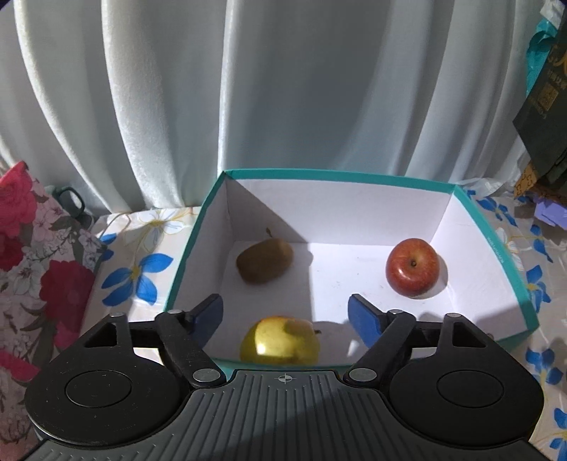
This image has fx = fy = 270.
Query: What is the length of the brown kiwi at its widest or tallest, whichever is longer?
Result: I'd say 6.7 cm.
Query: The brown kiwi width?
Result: Close to 4.4 cm.
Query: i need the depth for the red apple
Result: It's about 26.2 cm away.
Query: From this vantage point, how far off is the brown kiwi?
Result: It's roughly 29.1 cm from the lens.
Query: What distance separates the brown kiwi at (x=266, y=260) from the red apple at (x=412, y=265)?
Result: Estimated: 16.0 cm.
